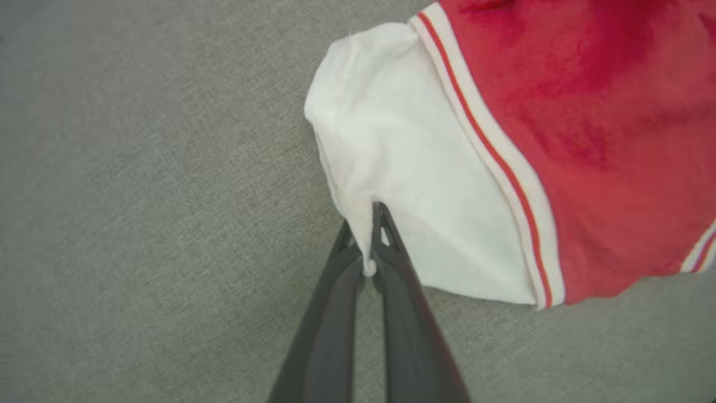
(1) Please give distance of the point at (184,232) from the point at (602,214). Measure in centimeters.
Solution: 21.4 cm
(2) Let me know the depth of the point at (184,232). Measure in centimeters.
Solution: 14.6 cm
(3) The point at (138,268) is how far from the camera, in centimeters?
Solution: 14.6 cm
(4) Checking: how far is the point at (138,268) from the point at (117,172), in centimeters?
Solution: 5.7 cm
(5) Is the point at (117,172) further away from the camera than the point at (602,214)? Return a boolean.
Solution: true
(6) Checking: how far is the point at (172,355) from my camera right now, in centimeters?
Solution: 14.1 cm
(7) Estimate depth: the point at (594,174). Measure in centimeters.
Solution: 13.4 cm
